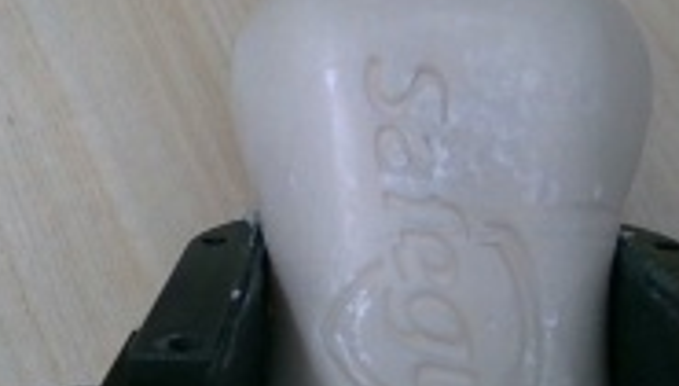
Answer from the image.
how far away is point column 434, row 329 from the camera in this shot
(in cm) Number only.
6.9

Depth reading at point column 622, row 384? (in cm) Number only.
7.7

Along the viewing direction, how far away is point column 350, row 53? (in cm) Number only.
7.5

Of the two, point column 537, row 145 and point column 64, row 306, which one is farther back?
point column 64, row 306

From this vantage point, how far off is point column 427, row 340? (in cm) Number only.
6.9

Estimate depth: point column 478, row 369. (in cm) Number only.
6.8

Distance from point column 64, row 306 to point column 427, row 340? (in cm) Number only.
10.4

